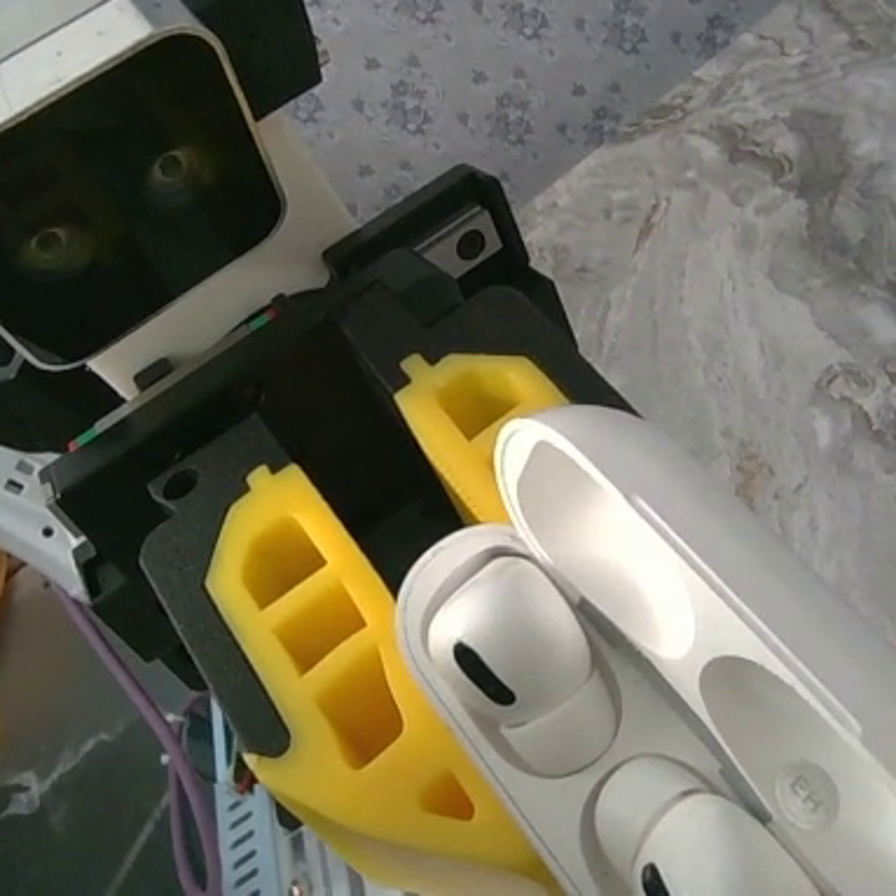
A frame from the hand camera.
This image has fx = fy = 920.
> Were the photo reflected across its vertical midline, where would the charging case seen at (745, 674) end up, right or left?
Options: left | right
left
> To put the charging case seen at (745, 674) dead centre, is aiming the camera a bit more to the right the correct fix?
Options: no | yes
yes
